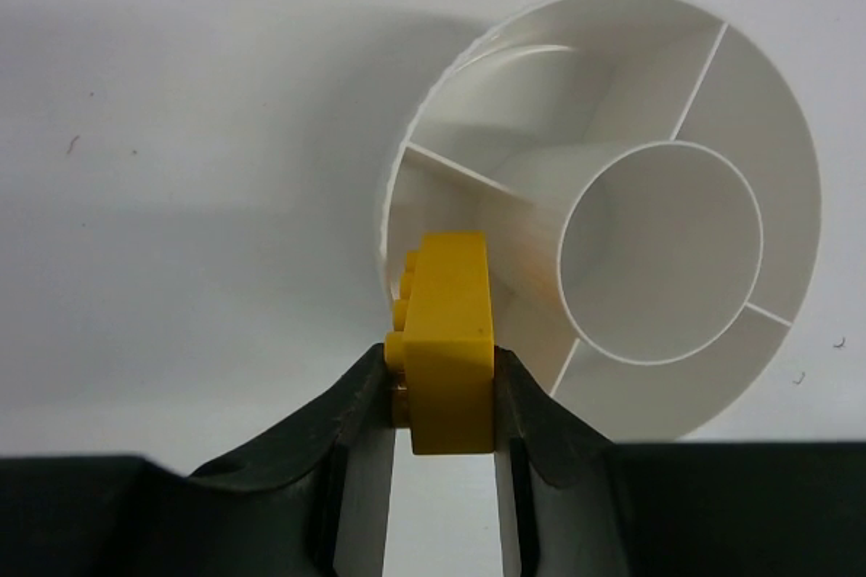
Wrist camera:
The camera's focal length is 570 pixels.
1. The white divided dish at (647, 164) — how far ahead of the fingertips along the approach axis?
~59 mm.
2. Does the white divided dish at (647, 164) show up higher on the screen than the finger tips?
Yes.
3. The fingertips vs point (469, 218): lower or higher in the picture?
Lower.
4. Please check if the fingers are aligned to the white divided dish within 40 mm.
No.
